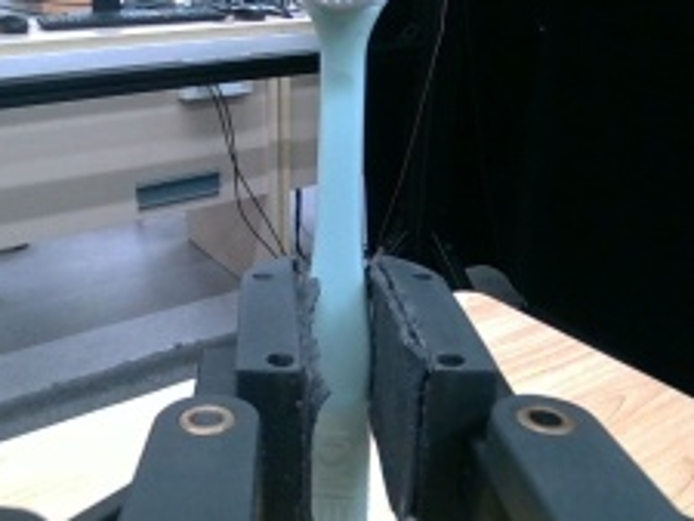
Which is farther from the spot the photo was taken from, the pale toothbrush at (x=334, y=217) or the point at (x=448, y=13)? Use a full sentence.
Between the point at (x=448, y=13) and the pale toothbrush at (x=334, y=217), the one that lies farther from the camera is the point at (x=448, y=13).
Tell me if the point at (x=90, y=402) is farther away than the point at (x=276, y=211).
No.
Is distance camera to the point at (x=525, y=356) smaller than 0.68 meters?
Yes.
the point at (x=445, y=1) further than 0.81 meters from cam
Yes.
What depth does the camera see the point at (x=50, y=405) at? Use a full sentence.
From the viewpoint of this photo, the point at (x=50, y=405) is 1.38 meters away.
What's the range from the camera to the point at (x=559, y=282)? Use a full sentence.
In this image, the depth of the point at (x=559, y=282) is roughly 1.45 meters.
How distant is the pale toothbrush at (x=334, y=217) from the point at (x=90, y=402)? Use a full sentence.
The point at (x=90, y=402) and the pale toothbrush at (x=334, y=217) are 1.45 meters apart.
